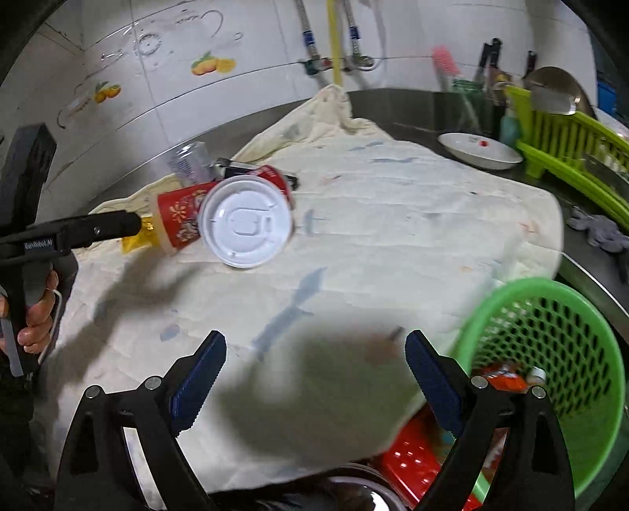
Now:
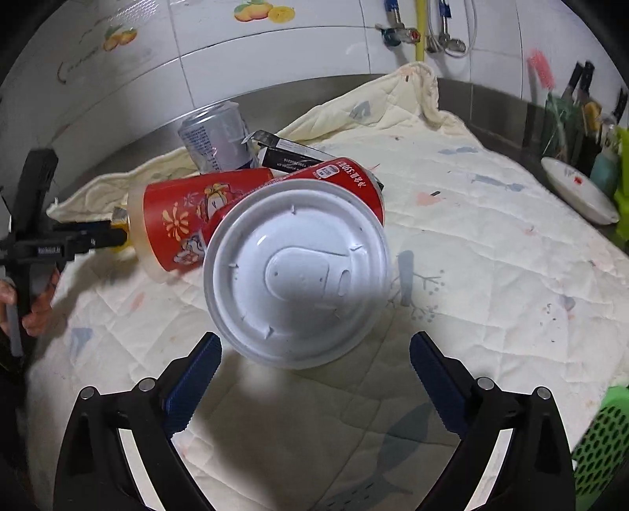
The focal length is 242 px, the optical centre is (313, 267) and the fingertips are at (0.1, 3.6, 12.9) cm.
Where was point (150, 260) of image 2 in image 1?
[163, 239]
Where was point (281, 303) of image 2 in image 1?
[238, 232]
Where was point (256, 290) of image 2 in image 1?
[224, 231]
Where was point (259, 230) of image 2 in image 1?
[222, 203]
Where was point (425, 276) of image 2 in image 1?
[320, 218]
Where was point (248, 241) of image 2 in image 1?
[218, 209]
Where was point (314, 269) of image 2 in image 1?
[251, 218]
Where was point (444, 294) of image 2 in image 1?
[330, 224]
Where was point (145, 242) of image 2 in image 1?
[160, 226]
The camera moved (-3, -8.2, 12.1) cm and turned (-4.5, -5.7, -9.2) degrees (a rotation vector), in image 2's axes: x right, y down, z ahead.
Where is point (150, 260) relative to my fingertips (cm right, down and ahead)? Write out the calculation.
In image 1: (163, 239)
Lens distortion: too large to triangulate
Estimated depth ≈ 15.1 cm
Right of the camera ≈ -12.2 cm
Down from the camera ≈ -0.6 cm
From the fingertips = (right, down, depth) − fingertips = (-12.2, -0.6, 15.1) − (0.1, 3.6, 12.9) = (-12.3, -4.2, 2.2) cm
Between the fingers? no
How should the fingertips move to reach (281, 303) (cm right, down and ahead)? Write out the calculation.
In image 1: (238, 232)
Lens distortion: small
With the camera's turn undone = (238, 232) rotated by (4.5, 5.7, 9.2) degrees = (271, 204)
Parallax in y = 204 − 303 = -99 px
Pixels from centre = 204 − 267 = -63 px
Depth = (focal length × move down − pixels from centre × move ahead) / parallax = (242 × (-8.2) − (-63) × 12.1) / (-99) = (-1984.4 − (-762.3)) / (-99) = -1222.1 / (-99) = 12.3 cm
Right of the camera = (x − centre x) × depth / focal length = (281 − 313) × 12.3 / 242 = -1.6 cm
Down from the camera = (y − centre y) × depth / focal length = (303 − 267) × 12.3 / 242 = 1.8 cm
From the fingertips = (right, down, depth) − fingertips = (-1.6, 1.8, 12.3) − (0.1, 3.6, 12.9) = (-1.7, -1.8, -0.6) cm
Between the fingers? no
